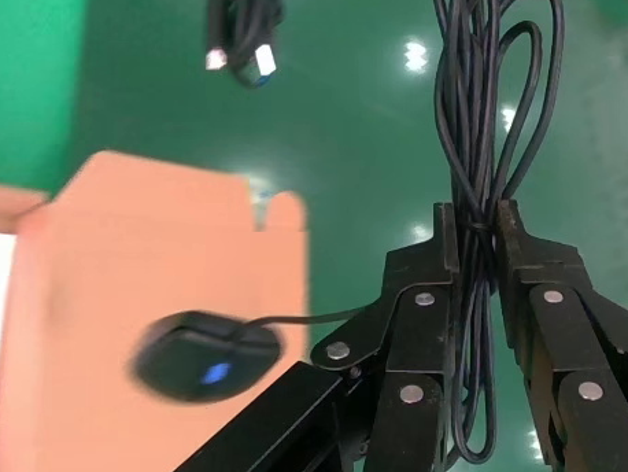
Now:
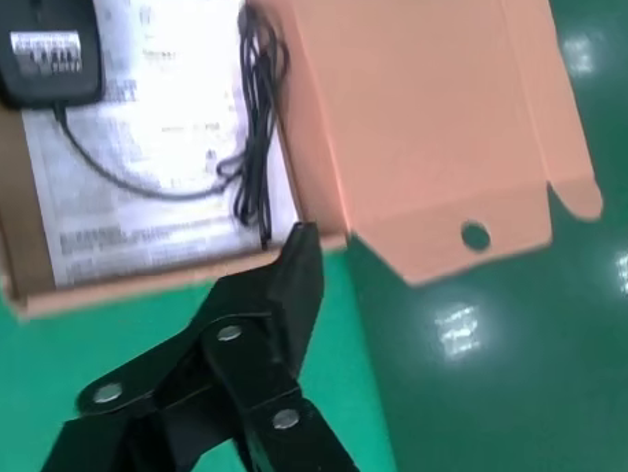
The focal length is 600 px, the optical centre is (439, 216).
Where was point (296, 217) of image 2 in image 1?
out of view
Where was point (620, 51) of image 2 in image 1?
hidden
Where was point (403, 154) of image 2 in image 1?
out of view
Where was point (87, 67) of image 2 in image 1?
out of view
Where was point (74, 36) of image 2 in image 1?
out of view
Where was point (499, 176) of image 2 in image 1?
out of view
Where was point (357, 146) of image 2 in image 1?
[58, 468]
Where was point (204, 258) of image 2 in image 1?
out of view
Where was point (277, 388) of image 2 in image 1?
on the gripper
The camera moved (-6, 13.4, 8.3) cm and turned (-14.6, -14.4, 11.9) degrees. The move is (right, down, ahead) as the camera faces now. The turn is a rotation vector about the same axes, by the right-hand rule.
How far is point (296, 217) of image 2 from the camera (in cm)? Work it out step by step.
Match in image 1: out of view, so can't triangulate
Depth ≈ 40.4 cm
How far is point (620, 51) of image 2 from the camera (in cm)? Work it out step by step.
Match in image 1: hidden, so can't triangulate
Depth ≈ 70.0 cm
